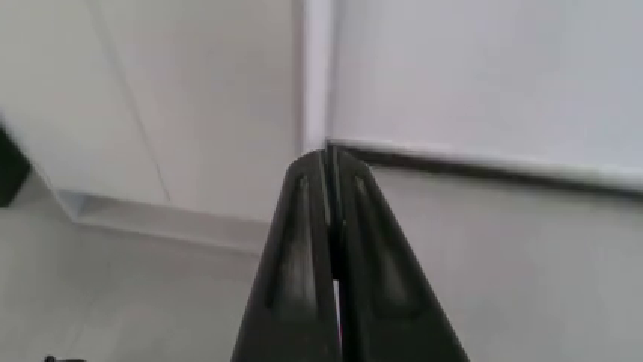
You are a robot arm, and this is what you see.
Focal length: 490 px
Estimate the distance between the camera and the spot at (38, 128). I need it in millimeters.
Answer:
855 millimetres
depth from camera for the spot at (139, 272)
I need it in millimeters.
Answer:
1075 millimetres
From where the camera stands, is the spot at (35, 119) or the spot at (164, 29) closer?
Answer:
the spot at (164, 29)
